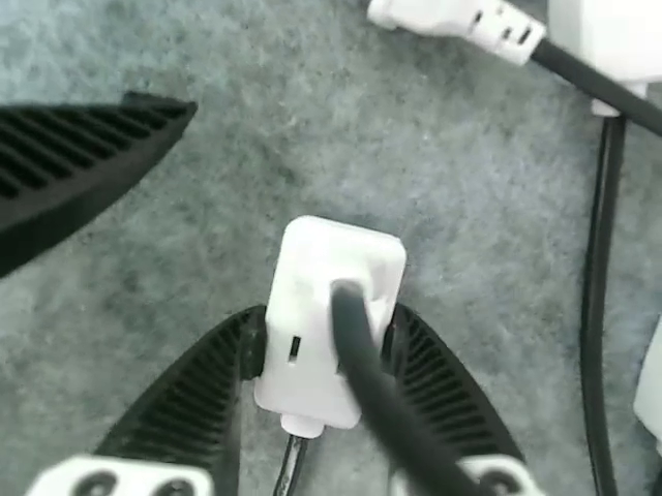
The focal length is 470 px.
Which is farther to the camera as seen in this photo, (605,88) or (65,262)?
(65,262)

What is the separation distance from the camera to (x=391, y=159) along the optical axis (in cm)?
12.6

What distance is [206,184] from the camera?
0.414ft

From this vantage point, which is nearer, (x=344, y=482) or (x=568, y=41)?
(x=568, y=41)

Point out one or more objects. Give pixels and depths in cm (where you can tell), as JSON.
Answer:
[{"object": "white block", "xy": [331, 269], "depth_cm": 11.0}, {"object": "black cord", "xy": [362, 362]}]

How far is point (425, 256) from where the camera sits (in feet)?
0.423

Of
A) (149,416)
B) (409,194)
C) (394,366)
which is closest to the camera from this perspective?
(149,416)

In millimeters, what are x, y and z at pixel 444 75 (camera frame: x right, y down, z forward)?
(27, -46, 123)

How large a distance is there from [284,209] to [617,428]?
0.114 metres

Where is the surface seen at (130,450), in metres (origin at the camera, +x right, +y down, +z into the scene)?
(-0.035, 0.033, 0.077)

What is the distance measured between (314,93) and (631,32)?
0.244 ft

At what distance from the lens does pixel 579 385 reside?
13.3cm

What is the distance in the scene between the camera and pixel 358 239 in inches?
4.33

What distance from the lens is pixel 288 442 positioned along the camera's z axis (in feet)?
0.444

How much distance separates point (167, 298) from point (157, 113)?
65mm

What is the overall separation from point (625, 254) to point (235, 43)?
120 millimetres

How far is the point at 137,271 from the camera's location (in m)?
0.129

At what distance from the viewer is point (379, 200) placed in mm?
127
